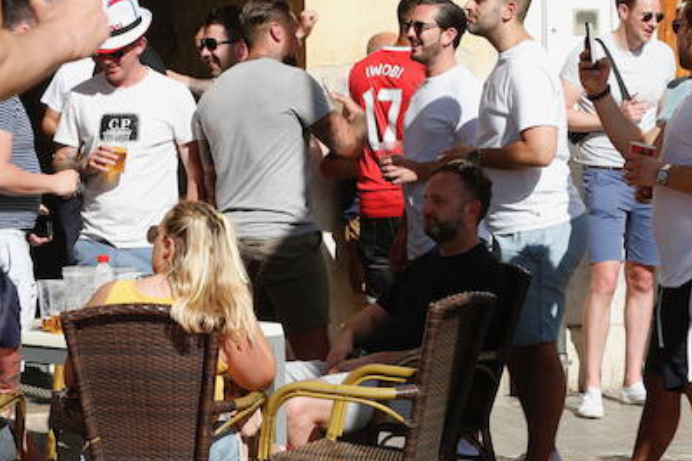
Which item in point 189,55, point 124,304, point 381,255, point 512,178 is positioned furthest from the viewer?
point 189,55

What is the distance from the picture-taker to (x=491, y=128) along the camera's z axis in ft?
28.7

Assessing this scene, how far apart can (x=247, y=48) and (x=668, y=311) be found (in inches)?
136

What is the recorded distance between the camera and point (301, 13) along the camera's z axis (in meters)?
11.4

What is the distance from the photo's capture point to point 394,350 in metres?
7.81

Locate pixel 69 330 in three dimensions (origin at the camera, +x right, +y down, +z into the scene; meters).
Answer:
(-0.83, 0.30, 6.15)

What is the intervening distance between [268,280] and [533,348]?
121 cm

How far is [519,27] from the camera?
873cm

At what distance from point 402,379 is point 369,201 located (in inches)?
130

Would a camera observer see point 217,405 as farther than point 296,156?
No

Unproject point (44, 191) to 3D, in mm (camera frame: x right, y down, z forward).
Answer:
(-1235, -161, 8412)

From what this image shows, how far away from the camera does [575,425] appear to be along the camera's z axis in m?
10.4

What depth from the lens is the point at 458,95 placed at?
9204 millimetres

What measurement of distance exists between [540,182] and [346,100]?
1401mm

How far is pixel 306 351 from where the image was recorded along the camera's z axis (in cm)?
895

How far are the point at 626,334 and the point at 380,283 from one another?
1.71 m

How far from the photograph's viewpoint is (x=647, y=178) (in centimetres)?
726

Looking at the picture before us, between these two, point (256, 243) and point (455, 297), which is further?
point (256, 243)

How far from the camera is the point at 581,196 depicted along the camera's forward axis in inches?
428

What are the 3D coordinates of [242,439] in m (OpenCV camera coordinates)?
(-0.35, 0.70, 6.92)

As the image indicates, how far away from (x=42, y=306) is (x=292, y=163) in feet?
5.32

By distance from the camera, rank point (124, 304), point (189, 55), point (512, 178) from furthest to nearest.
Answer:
point (189, 55) > point (512, 178) > point (124, 304)

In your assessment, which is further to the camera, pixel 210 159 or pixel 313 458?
pixel 210 159
